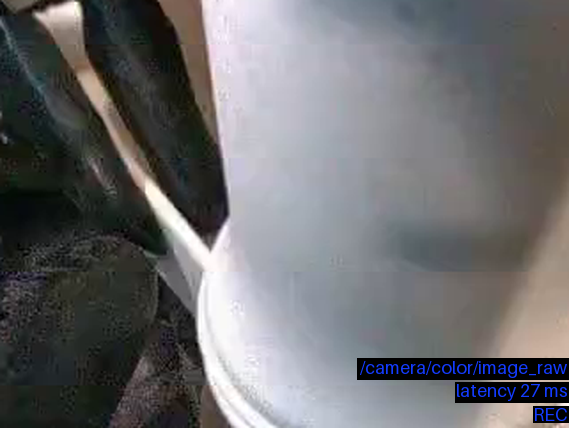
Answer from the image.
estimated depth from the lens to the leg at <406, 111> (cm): 5.1
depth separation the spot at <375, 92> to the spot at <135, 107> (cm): 11.8
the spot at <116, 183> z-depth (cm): 15.7
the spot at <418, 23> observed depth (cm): 4.8
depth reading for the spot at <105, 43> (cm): 17.3
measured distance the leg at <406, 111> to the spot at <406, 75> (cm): 0.3
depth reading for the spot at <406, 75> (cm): 5.0
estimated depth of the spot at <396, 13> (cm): 4.8
